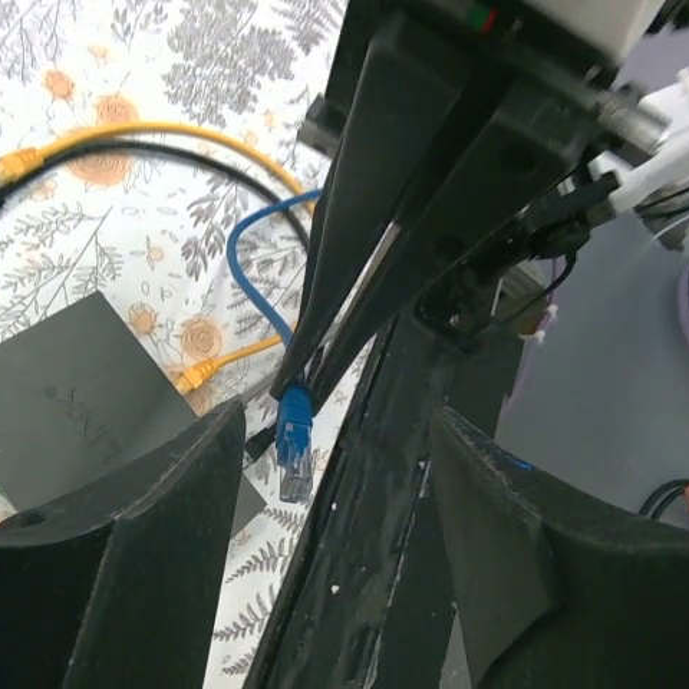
<question>How far to the left or right of where the gripper is pointing is the cloth seen at <194, 266>? Use a full sentence.</question>
<answer>The side offset from the fingertips to the cloth seen at <194, 266> works out to 9.9 cm left.</answer>
